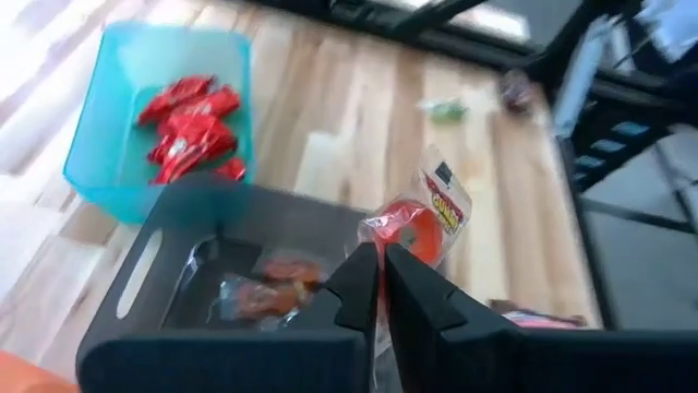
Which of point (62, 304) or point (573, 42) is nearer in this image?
point (62, 304)

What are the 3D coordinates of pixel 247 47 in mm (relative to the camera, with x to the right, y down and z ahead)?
(-104, -151, 349)

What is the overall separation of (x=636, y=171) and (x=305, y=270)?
93.29 inches

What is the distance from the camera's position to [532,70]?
523 mm

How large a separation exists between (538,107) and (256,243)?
0.443 meters

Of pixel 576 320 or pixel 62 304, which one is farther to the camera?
pixel 576 320

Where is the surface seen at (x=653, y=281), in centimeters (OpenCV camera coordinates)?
(135.5, 36.5, 156.5)

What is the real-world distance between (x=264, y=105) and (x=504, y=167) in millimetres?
293

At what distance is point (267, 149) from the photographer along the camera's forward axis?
366mm

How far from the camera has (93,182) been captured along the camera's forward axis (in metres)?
0.273

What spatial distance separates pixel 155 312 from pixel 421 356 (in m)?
0.239

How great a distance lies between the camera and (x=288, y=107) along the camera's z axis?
1.324ft

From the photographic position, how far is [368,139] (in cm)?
40.4

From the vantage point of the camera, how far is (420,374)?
6.9 centimetres

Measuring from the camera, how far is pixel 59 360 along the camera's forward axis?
237 millimetres

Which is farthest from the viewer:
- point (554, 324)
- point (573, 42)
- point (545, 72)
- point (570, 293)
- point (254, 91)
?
point (545, 72)

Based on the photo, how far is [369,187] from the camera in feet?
1.208

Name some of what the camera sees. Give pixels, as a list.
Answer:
- red sweet [420, 218]
